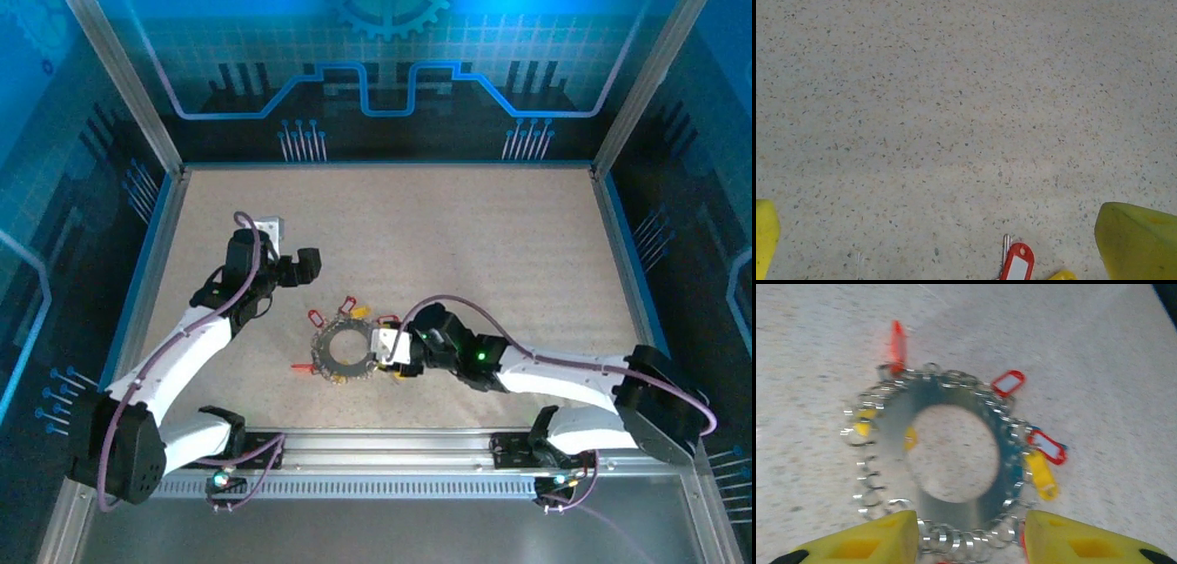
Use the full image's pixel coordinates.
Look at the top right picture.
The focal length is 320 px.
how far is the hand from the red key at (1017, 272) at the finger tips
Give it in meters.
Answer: 0.197 meters
